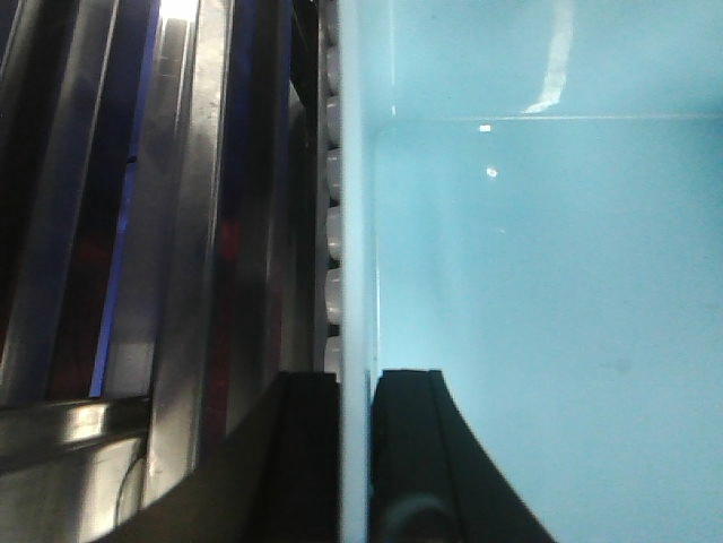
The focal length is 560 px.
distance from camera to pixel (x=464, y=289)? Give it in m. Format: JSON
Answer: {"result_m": 0.204}
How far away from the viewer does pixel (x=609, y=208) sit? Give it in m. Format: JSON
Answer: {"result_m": 0.207}
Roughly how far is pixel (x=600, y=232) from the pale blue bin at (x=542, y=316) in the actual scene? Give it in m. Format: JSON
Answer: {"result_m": 0.038}
